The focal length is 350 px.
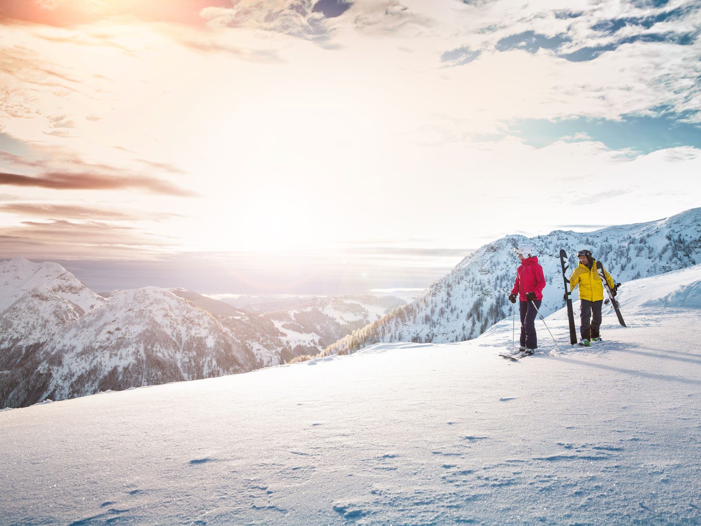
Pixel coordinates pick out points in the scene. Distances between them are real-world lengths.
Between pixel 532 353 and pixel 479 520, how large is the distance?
28.4 ft

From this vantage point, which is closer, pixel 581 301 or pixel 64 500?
pixel 64 500

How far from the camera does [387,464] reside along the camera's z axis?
9.94 ft

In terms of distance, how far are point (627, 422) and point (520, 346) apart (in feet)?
22.6

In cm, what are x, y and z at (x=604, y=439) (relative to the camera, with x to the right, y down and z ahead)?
(243, 169, 342)

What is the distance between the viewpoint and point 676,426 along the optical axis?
367cm

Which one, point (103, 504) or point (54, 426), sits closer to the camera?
point (103, 504)

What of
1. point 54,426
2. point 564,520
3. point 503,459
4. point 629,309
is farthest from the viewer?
point 629,309

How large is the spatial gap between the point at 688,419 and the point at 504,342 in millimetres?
8679

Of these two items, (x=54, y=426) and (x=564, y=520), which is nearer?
(x=564, y=520)

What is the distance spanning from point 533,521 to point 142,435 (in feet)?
13.6

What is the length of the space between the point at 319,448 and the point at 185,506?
1309 millimetres

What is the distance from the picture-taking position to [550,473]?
108 inches

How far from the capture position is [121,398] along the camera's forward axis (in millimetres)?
7172

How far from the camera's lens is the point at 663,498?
239 centimetres

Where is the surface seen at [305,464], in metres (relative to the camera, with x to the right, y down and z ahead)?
(-0.40, 1.79, 3.12)

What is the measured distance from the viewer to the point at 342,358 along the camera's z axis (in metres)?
12.1

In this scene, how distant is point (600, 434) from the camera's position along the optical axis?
3.56 metres

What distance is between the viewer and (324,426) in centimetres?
417

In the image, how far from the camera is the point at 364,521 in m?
2.25

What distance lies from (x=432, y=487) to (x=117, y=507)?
2291 mm

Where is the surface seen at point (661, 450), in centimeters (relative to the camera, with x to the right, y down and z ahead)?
(269, 163, 310)

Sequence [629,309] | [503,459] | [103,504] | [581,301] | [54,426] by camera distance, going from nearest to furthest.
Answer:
[103,504], [503,459], [54,426], [581,301], [629,309]
